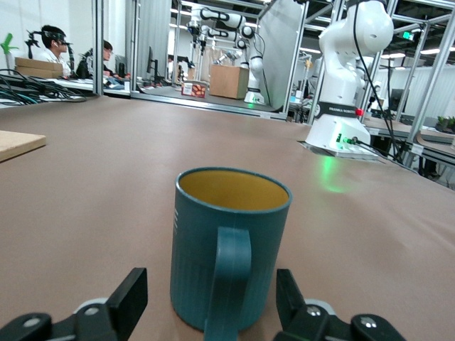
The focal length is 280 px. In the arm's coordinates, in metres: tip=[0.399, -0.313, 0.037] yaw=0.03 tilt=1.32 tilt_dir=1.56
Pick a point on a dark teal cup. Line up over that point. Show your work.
Dark teal cup: at (231, 212)
Where the gripper would land: (212, 277)
Gap right in the image: about 0.006 m
Gap up in the image: about 0.007 m
Image right, in the arm's axes = (cos(yaw), sin(yaw)) = (cos(0.03), sin(0.03)) = (1.000, 0.030)
Image up, in the arm's axes = (-sin(yaw), cos(yaw)) = (-0.030, 1.000)
Move = gap right * image right + gap up * image up = 0.006 * (1.000, 0.030) + 0.007 * (-0.030, 1.000) = (0.006, 0.007) m
Goal = tip + move = (0.399, -0.313) + (0.006, 0.007) = (0.405, -0.306) m
Distance to move = sqrt(0.006^2 + 0.007^2) = 0.009 m
Already lined up (within 0.02 m)? 0.009 < 0.02, so yes
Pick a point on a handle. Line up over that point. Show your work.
Handle: at (232, 263)
Where the gripper would land: (212, 277)
Gap right in the image: about 0.010 m
Gap up in the image: about -0.016 m, ignoring height (the point only appears above the landing spot because of the viewpoint)
Image right, in the arm's axes = (cos(yaw), sin(yaw)) = (cos(0.03), sin(0.03)) = (1.000, 0.030)
Image up, in the arm's axes = (-sin(yaw), cos(yaw)) = (-0.030, 1.000)
Move = gap right * image right + gap up * image up = 0.010 * (1.000, 0.030) + (-0.016) * (-0.030, 1.000) = (0.010, -0.016) m
Goal = tip + move = (0.399, -0.313) + (0.010, -0.016) = (0.409, -0.329) m
Distance to move = sqrt(0.010^2 + (-0.016)^2) = 0.019 m
Already lined up (within 0.02 m)? 0.019 < 0.02, so yes
